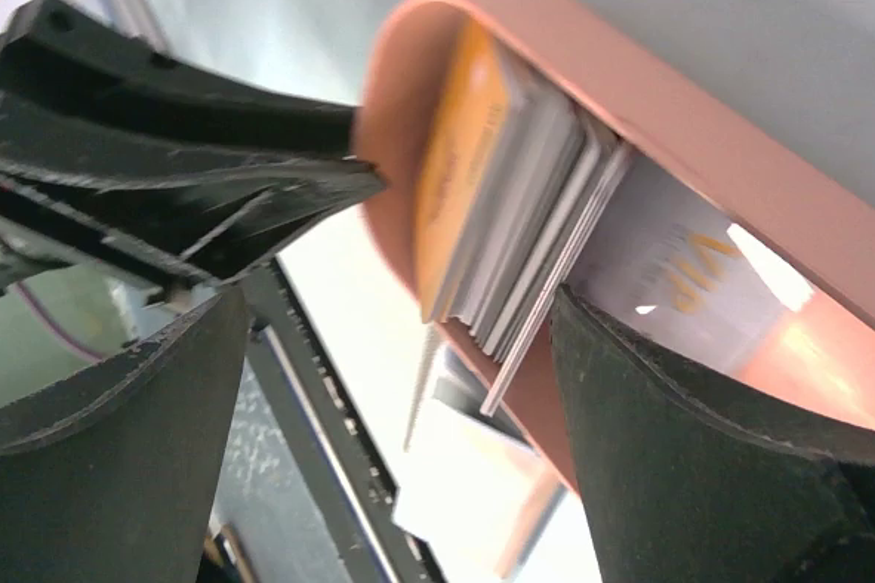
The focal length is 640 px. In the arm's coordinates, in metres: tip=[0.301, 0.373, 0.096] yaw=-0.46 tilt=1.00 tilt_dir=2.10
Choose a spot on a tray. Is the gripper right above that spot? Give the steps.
Tray: at (718, 156)
Going straight down, the gripper lands at: (536, 247)
Gap right in the image ≈ 0.044 m
Gap up in the image ≈ 0.037 m
Image right, in the arm's axes = (cos(yaw), sin(yaw)) = (cos(-0.46), sin(-0.46)) = (0.896, -0.444)
Image up, in the arm's axes = (-sin(yaw), cos(yaw)) = (0.444, 0.896)
Move = gap right · image right + gap up · image up = 0.044 · (0.896, -0.444) + 0.037 · (0.444, 0.896) = (0.056, 0.014) m
New position = tip + move = (0.301, 0.373) + (0.056, 0.014) = (0.357, 0.387) m
Length of the move = √(0.056² + 0.014²) = 0.058 m
Lined up (within 0.02 m)? 0.058 ≥ 0.02, so no
